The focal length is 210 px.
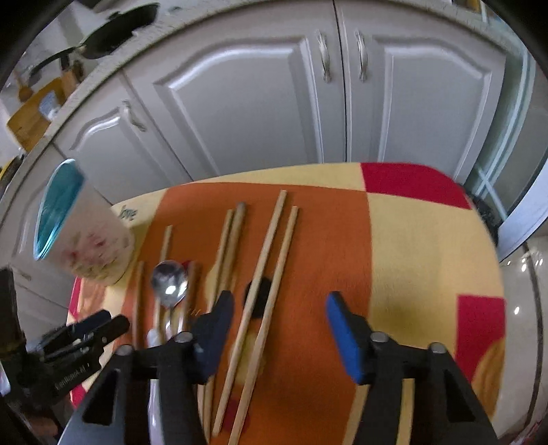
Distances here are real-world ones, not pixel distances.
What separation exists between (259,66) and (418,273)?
0.414m

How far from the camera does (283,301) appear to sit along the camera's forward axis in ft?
0.534

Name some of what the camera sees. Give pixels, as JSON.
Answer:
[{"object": "glass door", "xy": [521, 171]}]

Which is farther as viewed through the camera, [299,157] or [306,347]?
[299,157]

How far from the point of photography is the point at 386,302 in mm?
143

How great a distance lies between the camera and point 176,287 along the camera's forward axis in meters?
0.177

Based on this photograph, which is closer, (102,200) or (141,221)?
(102,200)

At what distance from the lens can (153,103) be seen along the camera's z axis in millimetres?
343

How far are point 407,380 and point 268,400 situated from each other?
0.348ft

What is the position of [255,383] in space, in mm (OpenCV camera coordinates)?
(-16, 107, 135)

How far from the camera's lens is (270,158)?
0.507 meters

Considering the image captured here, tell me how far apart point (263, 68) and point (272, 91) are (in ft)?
0.186

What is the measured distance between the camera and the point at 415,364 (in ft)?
0.200

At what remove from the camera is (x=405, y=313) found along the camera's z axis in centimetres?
13.5

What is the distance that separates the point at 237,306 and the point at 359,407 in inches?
5.05

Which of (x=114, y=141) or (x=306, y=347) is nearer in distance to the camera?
(x=306, y=347)

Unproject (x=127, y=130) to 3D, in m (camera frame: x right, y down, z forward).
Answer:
(-0.391, -0.295, 0.395)

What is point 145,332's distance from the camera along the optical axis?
0.173 metres
